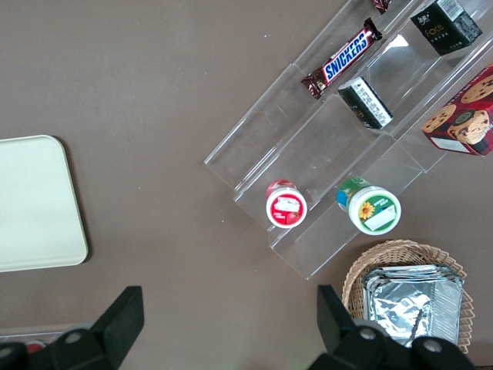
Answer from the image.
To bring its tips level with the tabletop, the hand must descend 42 cm.
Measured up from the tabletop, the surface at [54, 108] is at 0 cm.
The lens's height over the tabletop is 56 cm.
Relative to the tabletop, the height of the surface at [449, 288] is 7 cm.
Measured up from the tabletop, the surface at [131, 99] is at 0 cm.
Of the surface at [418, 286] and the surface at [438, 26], the surface at [438, 26] is higher.
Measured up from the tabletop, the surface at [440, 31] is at 12 cm.
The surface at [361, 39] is 5 cm above the tabletop.
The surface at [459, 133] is 23 cm above the tabletop.
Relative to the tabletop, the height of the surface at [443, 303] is 7 cm.
